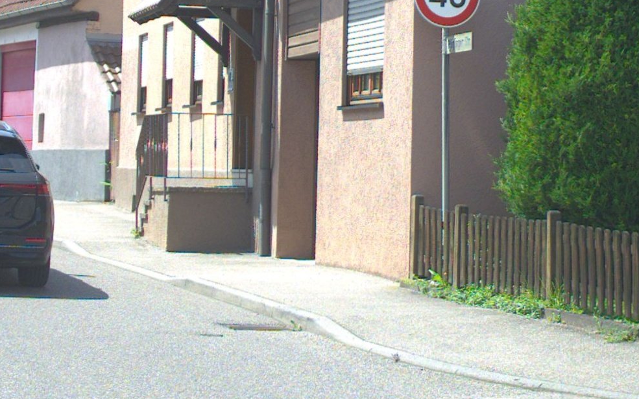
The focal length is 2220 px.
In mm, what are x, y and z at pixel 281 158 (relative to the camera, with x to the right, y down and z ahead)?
(-427, -458, 24843)

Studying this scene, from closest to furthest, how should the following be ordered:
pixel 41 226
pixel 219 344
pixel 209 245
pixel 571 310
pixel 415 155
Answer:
pixel 219 344, pixel 571 310, pixel 41 226, pixel 415 155, pixel 209 245

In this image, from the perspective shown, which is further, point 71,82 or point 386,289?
point 71,82

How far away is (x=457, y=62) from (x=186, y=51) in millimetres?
13089

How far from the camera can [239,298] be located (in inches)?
753

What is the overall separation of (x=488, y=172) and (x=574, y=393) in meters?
6.59

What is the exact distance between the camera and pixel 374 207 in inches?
838

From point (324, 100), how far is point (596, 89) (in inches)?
283

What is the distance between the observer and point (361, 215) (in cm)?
2169

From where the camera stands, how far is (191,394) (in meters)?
12.5

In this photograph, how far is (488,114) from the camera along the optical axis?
19628 millimetres

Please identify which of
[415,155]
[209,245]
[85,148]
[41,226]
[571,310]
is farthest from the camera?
[85,148]

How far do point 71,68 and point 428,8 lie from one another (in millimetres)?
23836

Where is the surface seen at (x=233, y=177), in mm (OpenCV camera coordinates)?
(-1067, -271, 27591)

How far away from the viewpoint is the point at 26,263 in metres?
18.2

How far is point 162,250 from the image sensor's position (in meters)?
25.6

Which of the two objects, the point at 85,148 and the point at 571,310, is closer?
the point at 571,310

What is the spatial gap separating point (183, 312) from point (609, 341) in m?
3.91

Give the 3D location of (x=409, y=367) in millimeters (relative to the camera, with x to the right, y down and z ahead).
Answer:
(590, 1096, 14600)

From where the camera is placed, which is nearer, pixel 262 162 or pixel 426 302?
pixel 426 302

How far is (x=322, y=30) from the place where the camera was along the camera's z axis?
23529 millimetres

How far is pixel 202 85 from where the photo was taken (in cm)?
3031

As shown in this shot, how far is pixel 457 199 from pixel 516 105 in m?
0.99
